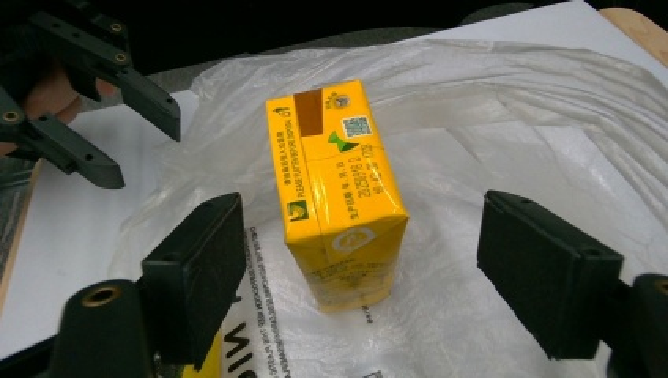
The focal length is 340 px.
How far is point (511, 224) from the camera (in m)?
0.083
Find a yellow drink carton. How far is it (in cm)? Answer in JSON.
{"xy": [344, 210], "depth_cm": 11.0}
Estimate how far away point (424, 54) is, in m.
0.141
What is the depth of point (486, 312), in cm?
18.8
